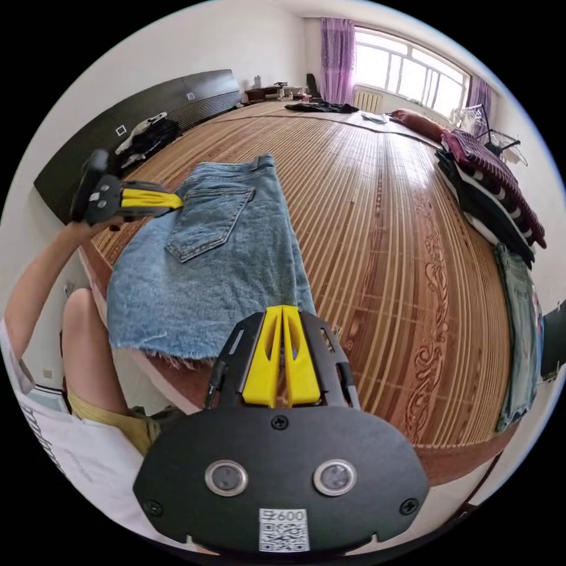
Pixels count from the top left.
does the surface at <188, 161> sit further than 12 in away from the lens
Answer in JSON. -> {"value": true}
